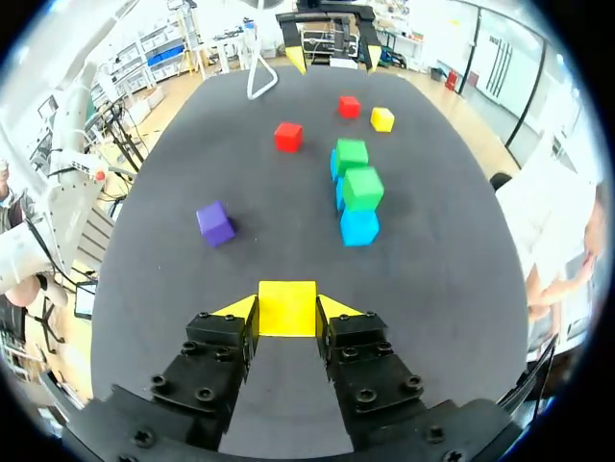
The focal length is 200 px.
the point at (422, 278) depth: 0.186 m
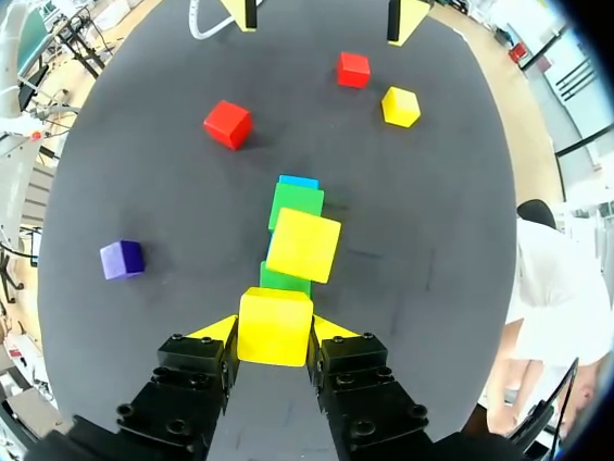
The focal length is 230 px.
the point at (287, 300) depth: 0.085 m
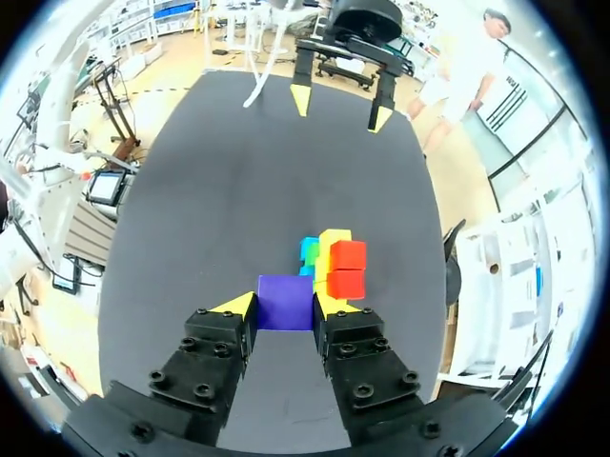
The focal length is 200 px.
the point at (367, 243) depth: 0.338 m
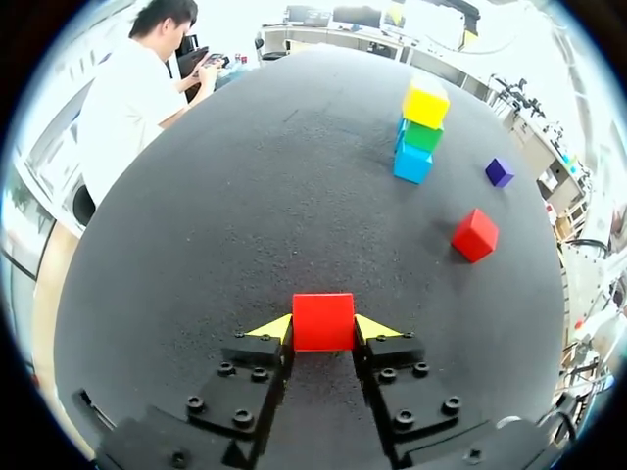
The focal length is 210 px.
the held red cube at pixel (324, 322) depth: 0.094 m
